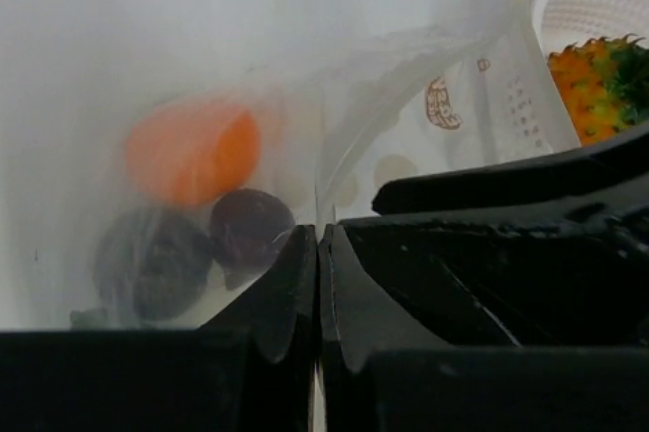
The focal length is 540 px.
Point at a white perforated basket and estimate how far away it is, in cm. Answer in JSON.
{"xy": [579, 7], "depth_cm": 49.2}
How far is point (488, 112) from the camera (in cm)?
48.1
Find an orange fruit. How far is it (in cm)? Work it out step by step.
Location: (192, 152)
Edges: (124, 153), (260, 153)
Span in pixels = 260 - 124 = 136 px
Actual span ~ 8.9 cm
Distance = focal length * actual span / span in pixels = 540 * 8.9 / 136 = 35.3 cm
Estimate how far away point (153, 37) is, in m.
0.372
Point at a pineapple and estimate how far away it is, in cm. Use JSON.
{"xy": [613, 80], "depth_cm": 41.7}
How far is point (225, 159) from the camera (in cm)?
35.7
